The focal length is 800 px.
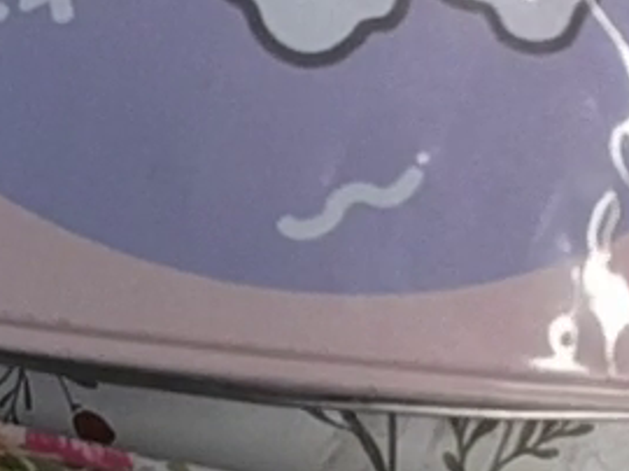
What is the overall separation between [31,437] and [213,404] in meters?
0.03

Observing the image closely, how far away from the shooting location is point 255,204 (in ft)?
0.29

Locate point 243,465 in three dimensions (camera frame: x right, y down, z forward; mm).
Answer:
(-12, 42, 140)

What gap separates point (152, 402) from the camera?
140 millimetres

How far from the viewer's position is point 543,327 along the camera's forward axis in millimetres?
92

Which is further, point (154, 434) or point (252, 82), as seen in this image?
point (154, 434)

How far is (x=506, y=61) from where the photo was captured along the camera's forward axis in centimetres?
9.4

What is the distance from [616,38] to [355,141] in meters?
0.04

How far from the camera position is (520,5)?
9.5 cm

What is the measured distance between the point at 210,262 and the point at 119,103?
20 millimetres

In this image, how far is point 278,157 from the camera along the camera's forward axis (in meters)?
0.09

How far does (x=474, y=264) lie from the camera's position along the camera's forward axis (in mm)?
91

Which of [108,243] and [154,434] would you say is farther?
[154,434]

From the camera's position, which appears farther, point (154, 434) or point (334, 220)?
point (154, 434)

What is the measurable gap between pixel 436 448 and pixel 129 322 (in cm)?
8.2

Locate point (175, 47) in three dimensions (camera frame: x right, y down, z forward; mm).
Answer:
(-15, -21, 87)

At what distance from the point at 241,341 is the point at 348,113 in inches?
1.12

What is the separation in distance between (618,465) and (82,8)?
13.2cm

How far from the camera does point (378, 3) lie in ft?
0.30

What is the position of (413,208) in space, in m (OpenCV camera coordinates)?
(0.011, -0.003, 0.091)

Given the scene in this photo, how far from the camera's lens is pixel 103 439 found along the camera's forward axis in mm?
138
